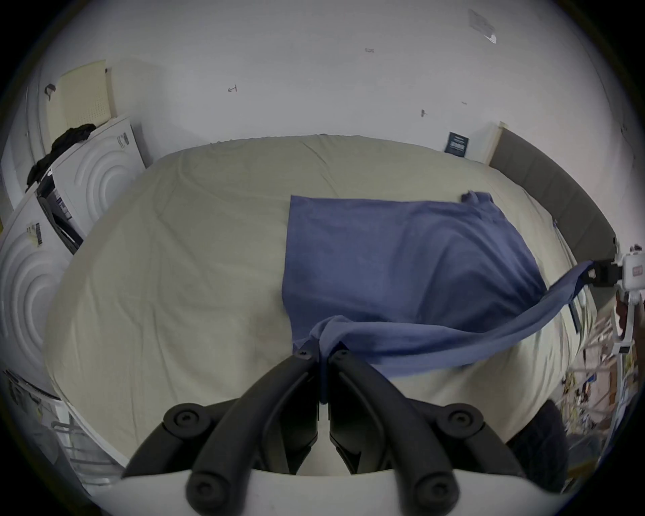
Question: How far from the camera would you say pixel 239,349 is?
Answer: 205 mm

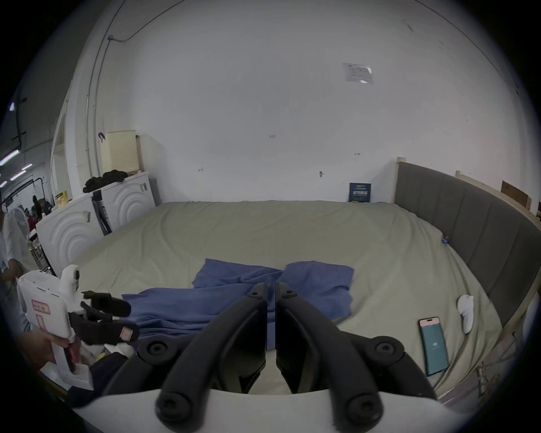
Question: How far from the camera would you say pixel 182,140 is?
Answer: 1187 mm

